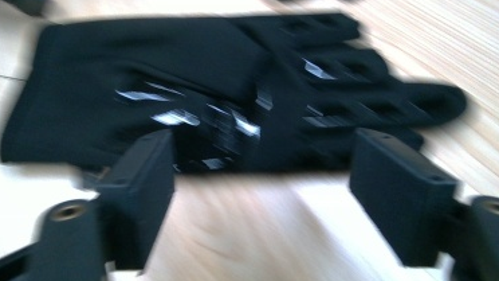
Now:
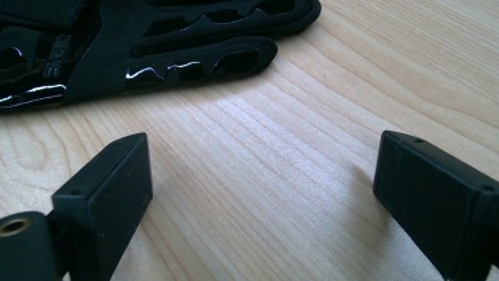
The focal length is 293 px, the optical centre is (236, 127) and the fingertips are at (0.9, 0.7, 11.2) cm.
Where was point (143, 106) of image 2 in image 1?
[297, 182]
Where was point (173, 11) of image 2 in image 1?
[331, 94]
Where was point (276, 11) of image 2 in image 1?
[427, 105]
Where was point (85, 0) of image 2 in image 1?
[249, 74]
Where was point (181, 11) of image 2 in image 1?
[338, 95]
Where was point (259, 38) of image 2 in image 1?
[409, 130]
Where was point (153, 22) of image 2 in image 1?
[314, 103]
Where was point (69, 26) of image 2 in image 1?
[235, 96]
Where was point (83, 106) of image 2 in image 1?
[243, 176]
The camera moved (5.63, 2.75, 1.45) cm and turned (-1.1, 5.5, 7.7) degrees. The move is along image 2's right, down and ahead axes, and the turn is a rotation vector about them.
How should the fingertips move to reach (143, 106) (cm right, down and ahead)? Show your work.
Same point in image 1: (297, 182)
Lens distortion: small
Corrected for the turn = (297, 182) rotated by (1.1, -5.5, -7.7) degrees = (274, 169)
Disparity in x = 274 - 143 = 131 px
Pixels from centre = 274 - 236 = 38 px
Depth = (focal length · move right - pixels from centre · move ahead) / disparity = (293 · 5.63 - 38 · 1.45) / 131 = (1649.59 - 55.1) / 131 = 1594.49 / 131 = 12.2 cm
Right of the camera = (x - centre x) · depth / focal length = (143 - 236) · 12.2 / 293 = -3.9 cm
Down from the camera = (y - centre y) · depth / focal length = (106 - 127) · 12.2 / 293 = -0.9 cm
Offset = (right, down, depth) - fingertips = (-3.9, -0.9, 12.2) - (0.9, 0.7, 11.2) = (-4.8, -1.6, 1.0) cm
Between the fingers? maybe
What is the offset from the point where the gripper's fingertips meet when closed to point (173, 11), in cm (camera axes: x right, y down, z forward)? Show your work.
Same point in image 1: (331, 94)
Lens distortion: small
Corrected for the turn = (331, 94) rotated by (1.1, -5.5, -7.7) degrees = (296, 79)
Disparity in x = 296 - 173 = 123 px
Pixels from centre = 296 - 236 = 60 px
Depth = (focal length · move right - pixels from centre · move ahead) / disparity = (293 · 5.63 - 60 · 1.45) / 123 = (1649.59 - 87) / 123 = 1562.59 / 123 = 12.7 cm
Right of the camera = (x - centre x) · depth / focal length = (173 - 236) · 12.7 / 293 = -2.7 cm
Down from the camera = (y - centre y) · depth / focal length = (11 - 127) · 12.7 / 293 = -5.0 cm
Offset = (right, down, depth) - fingertips = (-2.7, -5.0, 12.7) - (0.9, 0.7, 11.2) = (-3.6, -5.7, 1.5) cm
Between the fingers? no
